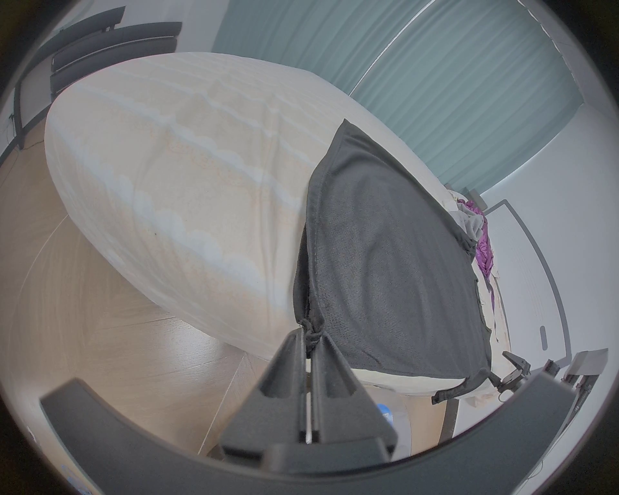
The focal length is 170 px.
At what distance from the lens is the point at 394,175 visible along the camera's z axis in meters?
0.322

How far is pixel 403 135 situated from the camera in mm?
1267

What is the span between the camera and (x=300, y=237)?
13.0 centimetres

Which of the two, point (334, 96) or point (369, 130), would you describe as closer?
point (369, 130)

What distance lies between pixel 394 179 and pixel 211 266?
0.348 metres

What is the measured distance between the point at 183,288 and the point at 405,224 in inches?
11.10

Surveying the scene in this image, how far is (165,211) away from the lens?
0.298ft

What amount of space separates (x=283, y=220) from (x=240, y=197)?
0.038m

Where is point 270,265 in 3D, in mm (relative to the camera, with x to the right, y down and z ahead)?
(-26, 12, 111)

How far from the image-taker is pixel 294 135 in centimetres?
20.1

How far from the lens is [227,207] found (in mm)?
111

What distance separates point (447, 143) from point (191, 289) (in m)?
2.021

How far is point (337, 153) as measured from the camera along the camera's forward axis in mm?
227

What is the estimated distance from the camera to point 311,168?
0.181 metres

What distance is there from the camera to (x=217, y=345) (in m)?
0.382

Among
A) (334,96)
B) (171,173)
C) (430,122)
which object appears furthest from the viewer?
(430,122)

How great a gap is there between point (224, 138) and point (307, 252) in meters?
0.137

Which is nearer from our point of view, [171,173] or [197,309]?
[171,173]

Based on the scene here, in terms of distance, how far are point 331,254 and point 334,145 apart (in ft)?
0.650

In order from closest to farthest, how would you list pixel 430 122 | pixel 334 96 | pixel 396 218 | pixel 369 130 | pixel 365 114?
1. pixel 396 218
2. pixel 369 130
3. pixel 334 96
4. pixel 365 114
5. pixel 430 122

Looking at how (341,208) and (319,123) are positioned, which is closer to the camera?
(341,208)

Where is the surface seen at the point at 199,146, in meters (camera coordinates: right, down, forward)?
(-0.097, -0.089, 0.117)

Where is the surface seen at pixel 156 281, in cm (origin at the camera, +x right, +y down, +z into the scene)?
(-15.5, 3.5, 13.1)
